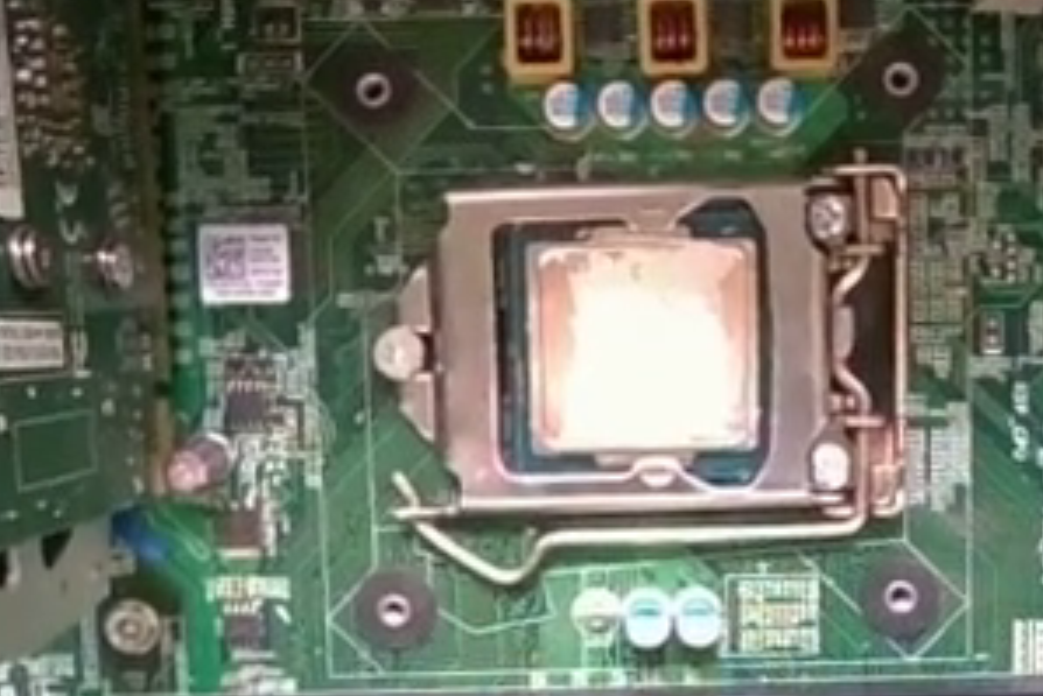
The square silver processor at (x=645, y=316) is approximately 0.032 m in width.
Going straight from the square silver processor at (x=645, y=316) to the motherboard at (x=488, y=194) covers 0.028 m.
